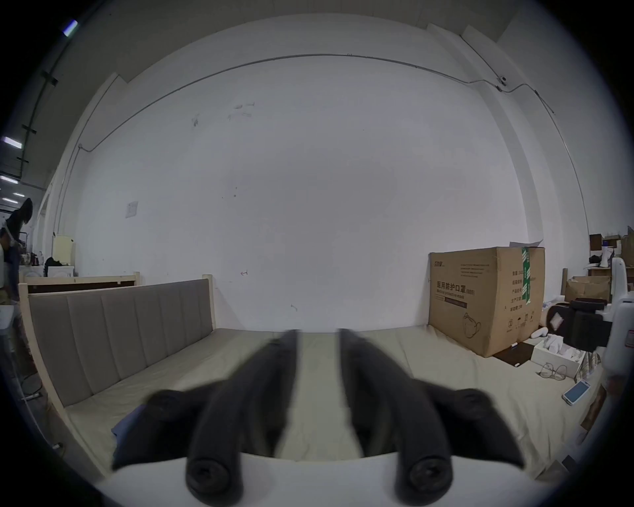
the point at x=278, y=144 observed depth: 120.5 cm
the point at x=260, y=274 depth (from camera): 116.3 cm
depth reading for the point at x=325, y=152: 119.1 cm
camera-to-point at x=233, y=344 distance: 88.2 cm
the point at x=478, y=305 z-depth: 63.5 cm
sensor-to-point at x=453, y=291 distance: 85.4 cm
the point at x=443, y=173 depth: 116.0 cm
